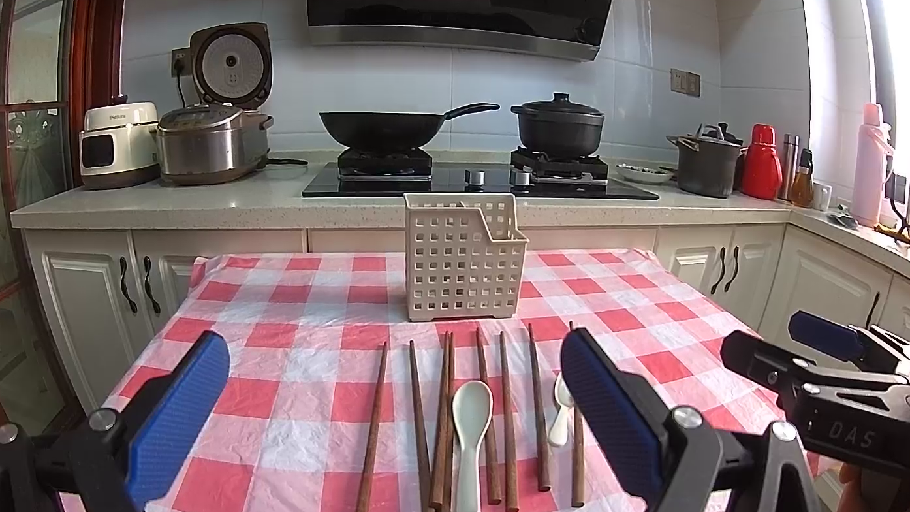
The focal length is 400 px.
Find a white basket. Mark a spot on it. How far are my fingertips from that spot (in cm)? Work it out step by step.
Where the fingertips would meet: pixel (394, 326), depth ≈ 13.1 cm
White basket: pixel (463, 243), depth ≈ 46.5 cm
Forward = object depth − fingertip depth = 46.5 − 13.1 = 33.4 cm
Right of the fingertips ≈ 8.0 cm
Down from the fingertips ≈ -0.9 cm
Straight-line distance = √(forward² + right² + down²) = √(33.4² + 8.0² + (-0.9)²) = 34.4 cm
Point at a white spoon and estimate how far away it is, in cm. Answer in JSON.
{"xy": [470, 403], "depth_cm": 32.4}
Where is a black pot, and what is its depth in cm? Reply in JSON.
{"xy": [561, 128], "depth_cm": 88.7}
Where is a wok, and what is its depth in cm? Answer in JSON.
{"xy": [365, 132], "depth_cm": 87.5}
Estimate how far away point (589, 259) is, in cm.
69.0
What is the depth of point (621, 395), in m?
0.08
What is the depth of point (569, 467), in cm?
25.4
